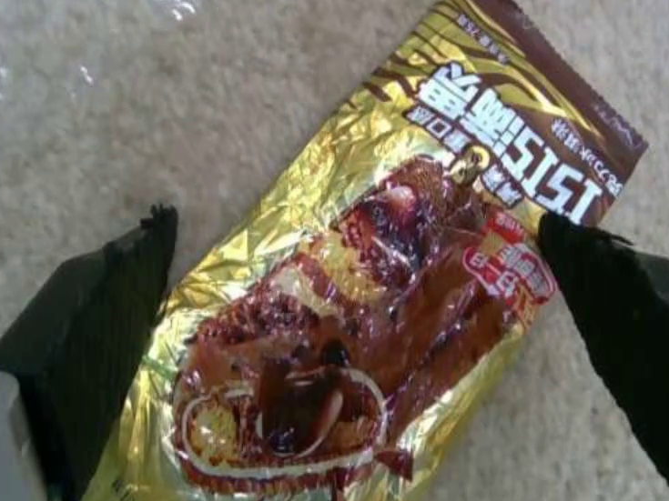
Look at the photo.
1. I'd like the distance from the camera to the long gold-brown snack wrapper at column 364, row 297.
12.3 centimetres
2. What's the camera depth reading for the surface at column 451, row 141?
13.9 centimetres
3. Tell me the distance from the viewpoint to the surface at column 4, row 85.
12.5 centimetres
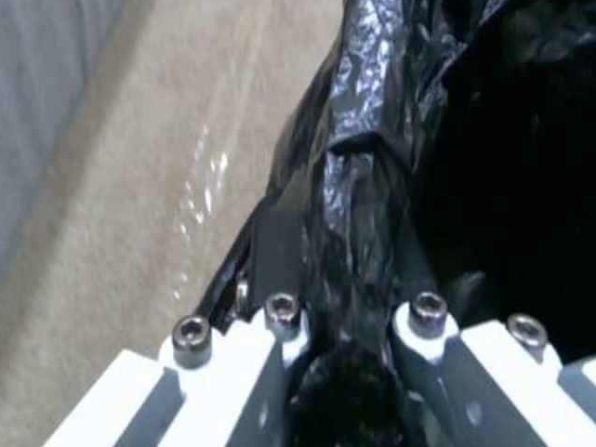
4. I'd like the distance from the camera to the crinkly black bag at column 368, row 176.
10.8 centimetres
5. What's the camera depth reading for the surface at column 82, row 141?
48.6 centimetres
6. Tell me the distance from the viewpoint to the surface at column 389, row 219.
10.7 centimetres
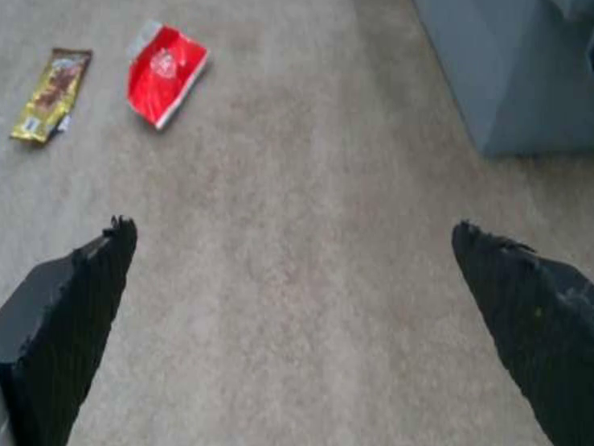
7. I'd like the distance from the camera to the surface at column 184, row 383.
38.9 centimetres
8. What's the camera depth reading for the red wrapper at column 165, row 74?
60.4 centimetres
9. Tell me the distance from the viewpoint to the surface at column 532, row 72.
45.3 centimetres
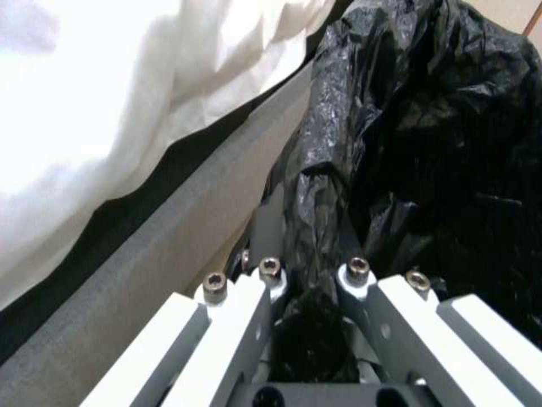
10. I'd like the distance from the camera to the crinkly black bag at column 429, row 158.
18.3 centimetres
11. What's the camera depth reading for the surface at column 101, row 250?
29.8 centimetres
12. Tell me the distance from the viewpoint to the surface at column 153, row 99.
19.1 centimetres
